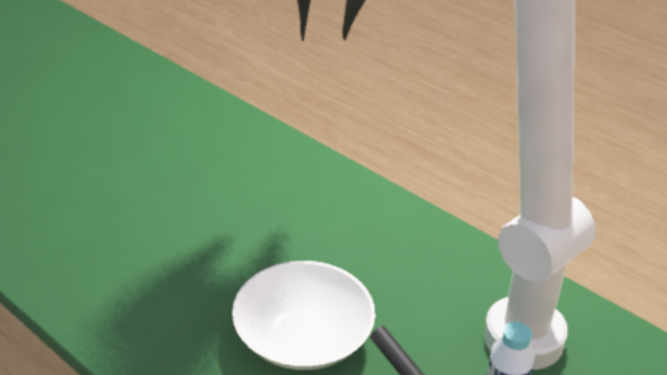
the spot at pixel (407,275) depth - 4.2 ft.
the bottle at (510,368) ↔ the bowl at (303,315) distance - 0.9 ft.
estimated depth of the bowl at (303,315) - 3.9 ft.
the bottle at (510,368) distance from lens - 3.4 ft.
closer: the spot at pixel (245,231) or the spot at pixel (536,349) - The spot at pixel (536,349).
